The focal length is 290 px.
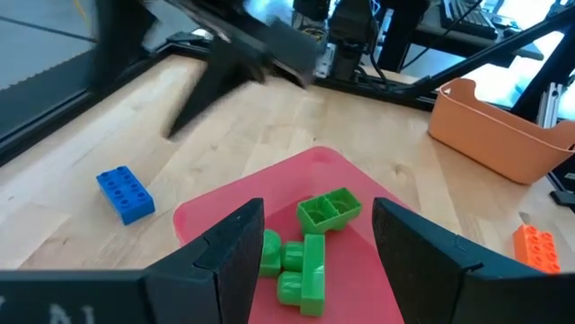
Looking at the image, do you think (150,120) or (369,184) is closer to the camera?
(369,184)

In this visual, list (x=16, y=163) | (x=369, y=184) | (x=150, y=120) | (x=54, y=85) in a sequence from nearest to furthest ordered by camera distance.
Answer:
(x=369, y=184), (x=16, y=163), (x=150, y=120), (x=54, y=85)

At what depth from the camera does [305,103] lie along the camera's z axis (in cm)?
53.8

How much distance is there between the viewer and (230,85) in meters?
0.184

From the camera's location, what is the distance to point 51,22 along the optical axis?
109.33 inches

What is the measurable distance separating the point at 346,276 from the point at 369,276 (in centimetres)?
2.4

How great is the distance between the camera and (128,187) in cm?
30.0

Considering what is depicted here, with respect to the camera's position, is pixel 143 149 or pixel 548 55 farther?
pixel 548 55

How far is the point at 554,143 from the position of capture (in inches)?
18.69

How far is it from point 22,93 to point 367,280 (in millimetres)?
2575

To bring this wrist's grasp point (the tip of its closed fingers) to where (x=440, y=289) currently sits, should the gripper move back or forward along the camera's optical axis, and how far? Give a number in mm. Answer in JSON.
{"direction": "back", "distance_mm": 45}

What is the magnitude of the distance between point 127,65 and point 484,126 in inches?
18.50

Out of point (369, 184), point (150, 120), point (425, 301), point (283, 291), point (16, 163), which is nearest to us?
point (425, 301)

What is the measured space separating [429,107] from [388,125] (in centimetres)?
12.8

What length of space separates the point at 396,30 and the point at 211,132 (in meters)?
0.761

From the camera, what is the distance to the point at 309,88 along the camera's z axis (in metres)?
0.587

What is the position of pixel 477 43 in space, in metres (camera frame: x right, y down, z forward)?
(0.549, -0.354, 0.842)

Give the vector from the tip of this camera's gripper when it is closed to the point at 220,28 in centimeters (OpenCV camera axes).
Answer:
(-5.1, -9.9, 6.0)

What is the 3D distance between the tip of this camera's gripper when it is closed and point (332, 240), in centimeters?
21.5

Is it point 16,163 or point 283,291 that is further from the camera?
point 16,163

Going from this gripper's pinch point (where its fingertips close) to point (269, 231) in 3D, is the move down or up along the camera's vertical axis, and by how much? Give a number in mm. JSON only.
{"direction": "down", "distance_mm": 41}

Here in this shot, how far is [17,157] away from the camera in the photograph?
1.094 feet

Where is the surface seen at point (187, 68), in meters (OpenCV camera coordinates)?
(-0.202, -0.189, 0.572)

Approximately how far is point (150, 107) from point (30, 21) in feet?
11.314

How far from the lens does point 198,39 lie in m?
0.638

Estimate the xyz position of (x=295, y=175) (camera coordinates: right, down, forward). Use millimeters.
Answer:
(6, 12, 325)

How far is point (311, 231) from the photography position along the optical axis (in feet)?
0.931
